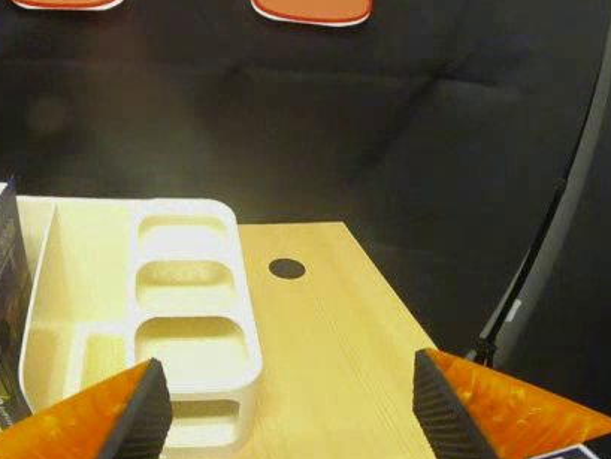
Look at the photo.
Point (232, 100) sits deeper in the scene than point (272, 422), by 154 mm.
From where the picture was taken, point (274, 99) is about 612 mm away.
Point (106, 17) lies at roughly 468 mm from the camera.
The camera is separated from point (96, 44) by 488 mm.
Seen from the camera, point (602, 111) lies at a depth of 689 mm.
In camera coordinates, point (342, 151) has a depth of 704 mm.
